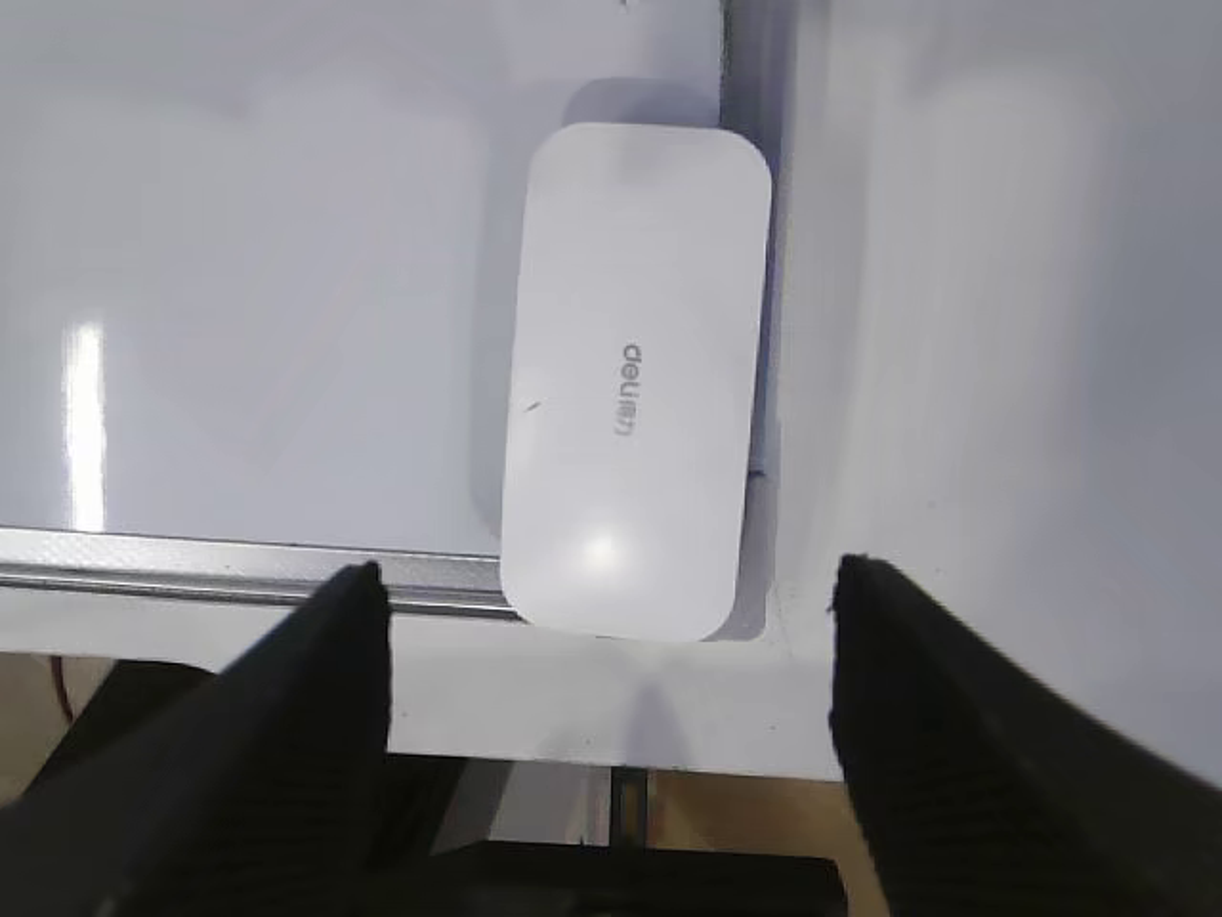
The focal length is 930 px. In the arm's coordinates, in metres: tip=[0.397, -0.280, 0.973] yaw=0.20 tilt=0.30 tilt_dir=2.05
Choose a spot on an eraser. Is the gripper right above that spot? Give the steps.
Eraser: at (631, 362)
Spot straight below the gripper: (635, 461)
Error right in the image ≈ -0.001 m
Error up in the image ≈ 0.025 m
Image right, in the arm's axes = (cos(yaw), sin(yaw)) = (cos(0.20), sin(0.20)) = (0.980, 0.199)
Image up, in the arm's axes = (-sin(yaw), cos(yaw)) = (-0.199, 0.980)
Move = error right × image right + error up × image up = -0.001 × (0.980, 0.199) + 0.025 × (-0.199, 0.980) = (-0.006, 0.024) m
Target = tip + move = (0.397, -0.280) + (-0.006, 0.024) = (0.391, -0.256) m
Length of the move = √((-0.006)² + 0.024²) = 0.025 m
Lined up (within 0.02 m)? 0.025 ≥ 0.02, so no
